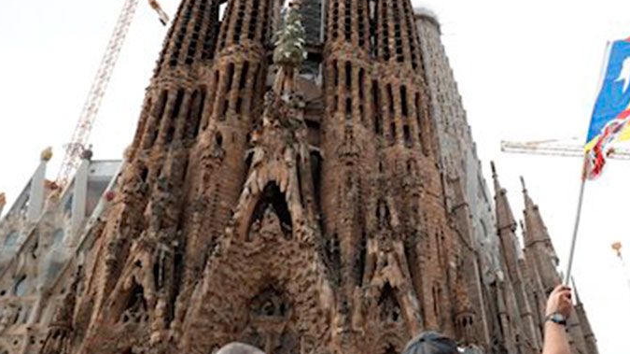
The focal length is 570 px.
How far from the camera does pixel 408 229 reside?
23.1 metres

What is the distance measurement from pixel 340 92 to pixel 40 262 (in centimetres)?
1954

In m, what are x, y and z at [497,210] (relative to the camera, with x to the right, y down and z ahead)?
(11.78, 2.16, 35.45)

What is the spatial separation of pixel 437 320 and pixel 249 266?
7.36m

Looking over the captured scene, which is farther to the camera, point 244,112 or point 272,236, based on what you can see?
point 244,112

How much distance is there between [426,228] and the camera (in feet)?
75.5

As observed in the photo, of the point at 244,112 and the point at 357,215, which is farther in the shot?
the point at 244,112

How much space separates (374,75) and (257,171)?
30.3 feet

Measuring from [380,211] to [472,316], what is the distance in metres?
5.44

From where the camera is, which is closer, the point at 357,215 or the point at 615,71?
the point at 615,71

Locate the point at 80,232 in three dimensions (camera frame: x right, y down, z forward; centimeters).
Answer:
(-1406, 333, 3621)

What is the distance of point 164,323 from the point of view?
793 inches

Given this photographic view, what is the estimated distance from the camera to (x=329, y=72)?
29.1m

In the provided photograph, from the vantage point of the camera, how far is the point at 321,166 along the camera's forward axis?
26299 mm

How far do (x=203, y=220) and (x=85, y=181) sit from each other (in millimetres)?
20367

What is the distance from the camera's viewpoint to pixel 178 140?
26551 mm

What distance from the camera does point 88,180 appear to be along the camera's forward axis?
41.9 meters

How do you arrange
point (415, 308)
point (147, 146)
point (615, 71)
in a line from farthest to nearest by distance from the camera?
point (147, 146), point (415, 308), point (615, 71)

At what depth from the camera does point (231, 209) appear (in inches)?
953

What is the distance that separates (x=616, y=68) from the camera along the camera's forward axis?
5502 mm

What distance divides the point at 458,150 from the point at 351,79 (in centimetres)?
1775

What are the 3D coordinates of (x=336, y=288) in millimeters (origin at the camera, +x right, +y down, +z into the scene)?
(812, 3972, 20367)

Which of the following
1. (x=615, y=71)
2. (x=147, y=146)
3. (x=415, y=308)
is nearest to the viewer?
(x=615, y=71)
